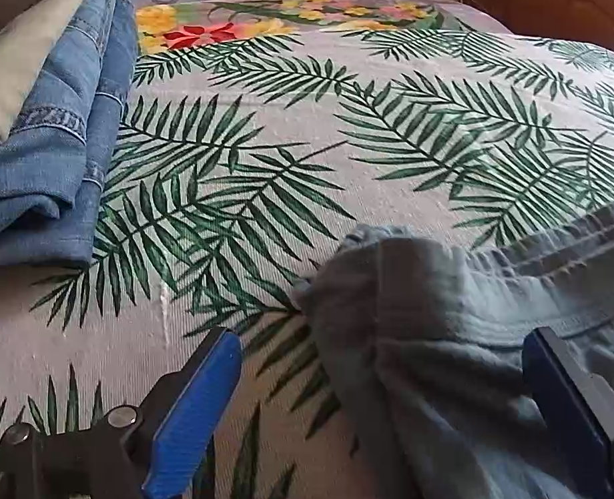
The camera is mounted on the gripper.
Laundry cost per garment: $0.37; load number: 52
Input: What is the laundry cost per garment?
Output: $0.37 per garment
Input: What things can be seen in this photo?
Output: There are folded blue jeans, a grey garment with a gathered waistband, patterned fabric underneath, and two blue-padded gripper jaws.
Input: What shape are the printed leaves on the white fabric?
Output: They are feather-shaped fronds with many long, narrow, pointed leaflets.
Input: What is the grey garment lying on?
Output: The leaf-patterned fabric
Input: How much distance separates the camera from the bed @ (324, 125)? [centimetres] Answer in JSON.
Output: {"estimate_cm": 23}
